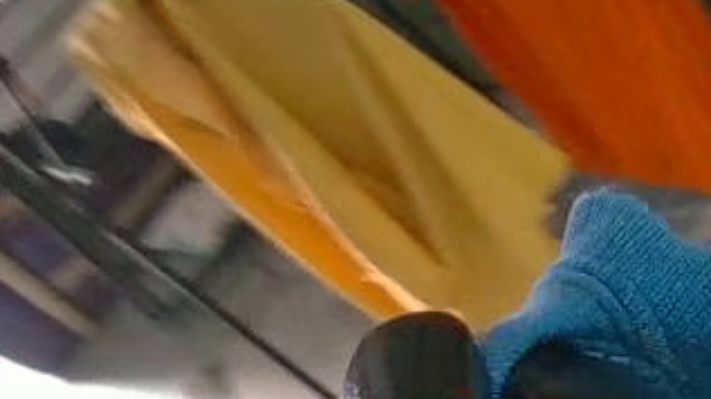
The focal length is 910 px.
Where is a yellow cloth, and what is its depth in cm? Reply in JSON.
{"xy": [386, 175], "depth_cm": 86.2}
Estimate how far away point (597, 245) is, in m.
0.10
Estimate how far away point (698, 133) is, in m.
1.05
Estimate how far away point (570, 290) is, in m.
0.10
